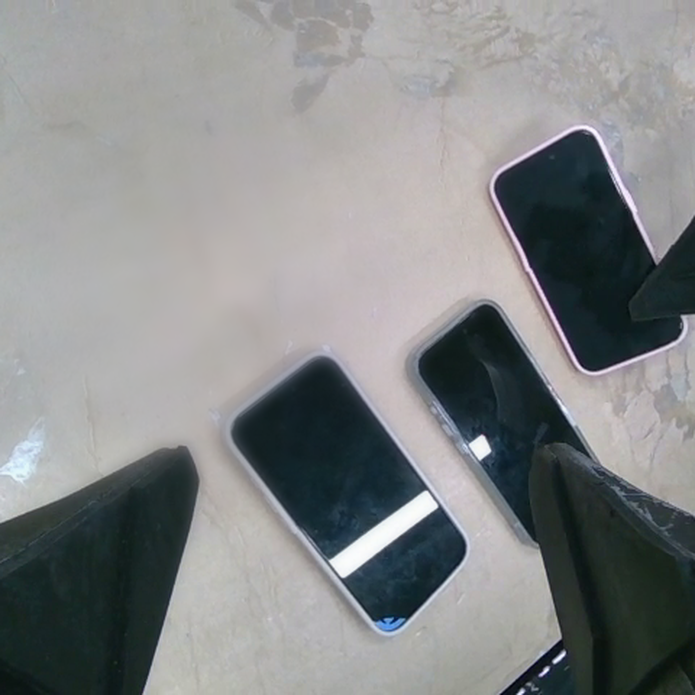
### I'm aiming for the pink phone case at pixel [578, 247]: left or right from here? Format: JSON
{"result": "right"}

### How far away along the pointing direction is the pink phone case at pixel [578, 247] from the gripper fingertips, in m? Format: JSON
{"result_m": 0.261}

